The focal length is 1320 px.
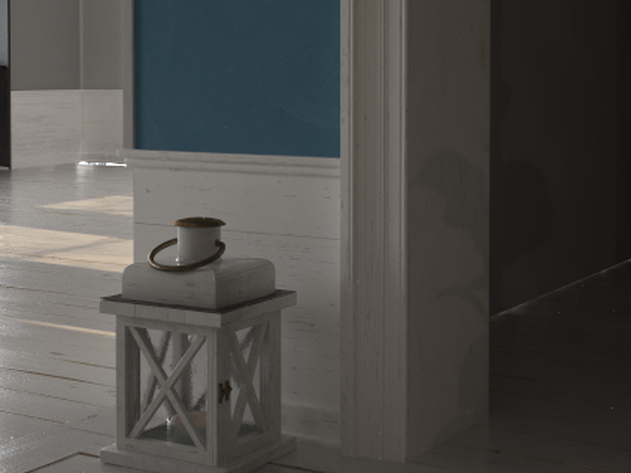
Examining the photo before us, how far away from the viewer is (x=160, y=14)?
288 cm

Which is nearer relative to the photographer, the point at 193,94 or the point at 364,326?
the point at 364,326

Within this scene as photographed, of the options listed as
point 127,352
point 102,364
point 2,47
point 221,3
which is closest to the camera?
point 127,352

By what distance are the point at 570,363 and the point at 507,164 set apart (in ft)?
2.88

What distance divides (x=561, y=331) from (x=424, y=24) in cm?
160

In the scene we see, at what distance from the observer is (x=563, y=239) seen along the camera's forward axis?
474cm

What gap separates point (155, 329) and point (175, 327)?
5 cm

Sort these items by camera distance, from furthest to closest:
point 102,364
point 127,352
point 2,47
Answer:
point 2,47, point 102,364, point 127,352

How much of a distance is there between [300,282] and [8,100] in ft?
24.7

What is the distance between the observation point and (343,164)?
2.63 m

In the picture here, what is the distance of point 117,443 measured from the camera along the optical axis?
8.66ft

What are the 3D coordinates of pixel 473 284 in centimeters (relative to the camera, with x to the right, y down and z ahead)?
(34, 10, 292)

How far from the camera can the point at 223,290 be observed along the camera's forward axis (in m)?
2.52

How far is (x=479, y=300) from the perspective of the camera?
2.95 meters

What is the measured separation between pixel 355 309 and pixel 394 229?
0.18 metres

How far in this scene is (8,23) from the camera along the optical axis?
9786 mm

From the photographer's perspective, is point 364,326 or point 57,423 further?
point 57,423

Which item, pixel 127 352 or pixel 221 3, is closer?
pixel 127 352

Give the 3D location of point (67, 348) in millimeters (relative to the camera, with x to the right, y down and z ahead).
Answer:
(-688, 310, 3667)

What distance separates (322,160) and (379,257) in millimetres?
228

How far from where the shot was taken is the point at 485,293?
2.98 metres

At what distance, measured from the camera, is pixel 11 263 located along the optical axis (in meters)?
5.20

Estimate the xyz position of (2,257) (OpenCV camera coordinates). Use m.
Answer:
(-1.29, 0.09, 5.37)
